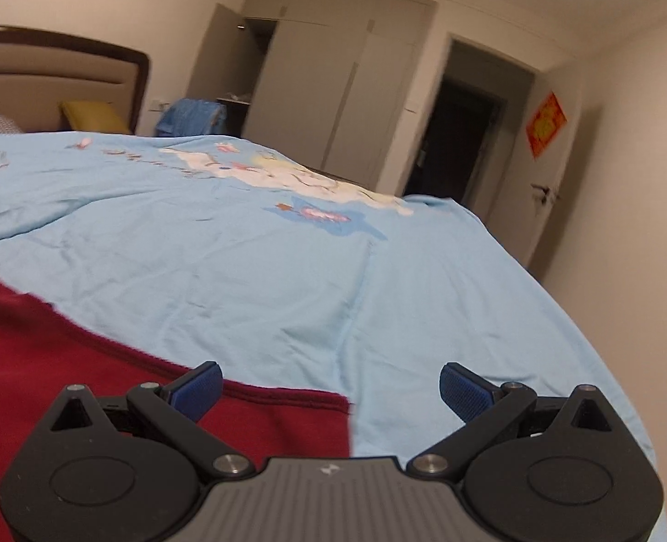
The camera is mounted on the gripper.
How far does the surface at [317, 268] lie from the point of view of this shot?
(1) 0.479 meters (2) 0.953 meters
(1) 0.479 meters
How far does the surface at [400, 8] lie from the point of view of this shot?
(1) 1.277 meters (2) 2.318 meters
(2) 2.318 meters
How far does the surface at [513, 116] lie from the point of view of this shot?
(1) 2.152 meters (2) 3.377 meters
(2) 3.377 meters
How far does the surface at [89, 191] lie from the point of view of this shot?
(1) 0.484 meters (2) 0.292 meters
(1) 0.484 meters
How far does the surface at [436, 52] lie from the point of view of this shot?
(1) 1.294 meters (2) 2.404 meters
(2) 2.404 meters
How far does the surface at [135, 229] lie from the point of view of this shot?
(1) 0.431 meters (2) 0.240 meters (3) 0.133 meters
(1) 0.431 meters
